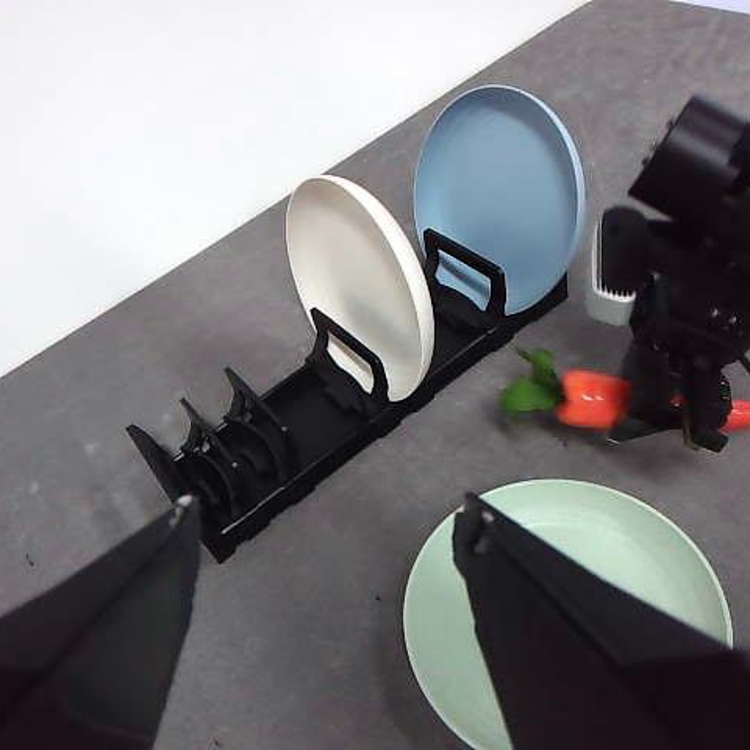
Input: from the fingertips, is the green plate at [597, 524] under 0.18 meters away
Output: no
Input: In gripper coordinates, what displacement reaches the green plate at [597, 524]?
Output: right 0.191 meters, then down 0.206 meters, then forward 0.325 meters
